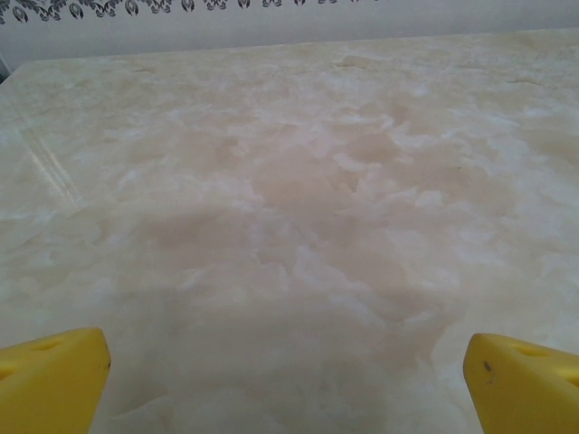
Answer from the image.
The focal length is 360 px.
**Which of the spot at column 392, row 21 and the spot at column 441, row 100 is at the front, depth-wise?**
the spot at column 441, row 100

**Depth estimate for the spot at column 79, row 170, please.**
0.263 m

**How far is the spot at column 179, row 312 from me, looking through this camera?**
0.181 m

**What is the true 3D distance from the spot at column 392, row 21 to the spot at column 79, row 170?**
0.359 m

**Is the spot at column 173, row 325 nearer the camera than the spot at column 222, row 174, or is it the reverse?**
the spot at column 173, row 325

